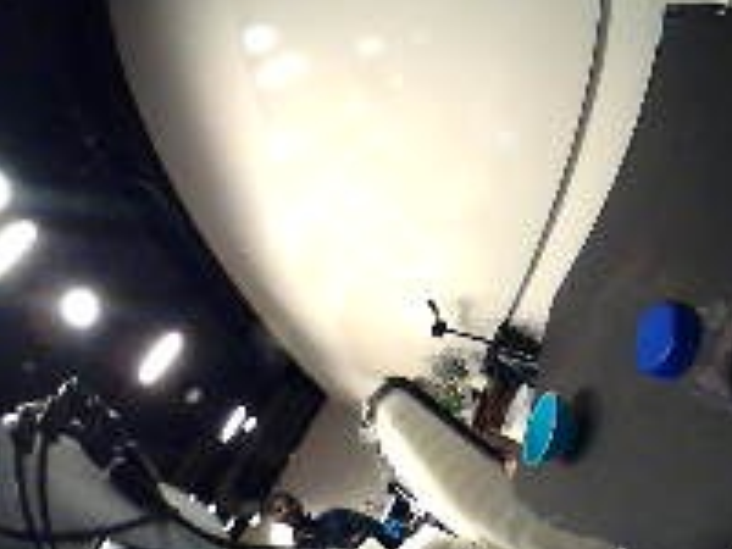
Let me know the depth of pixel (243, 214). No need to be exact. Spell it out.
six feet

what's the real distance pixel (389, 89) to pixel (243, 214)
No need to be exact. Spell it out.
five feet

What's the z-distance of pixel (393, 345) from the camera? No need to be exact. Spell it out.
seven feet

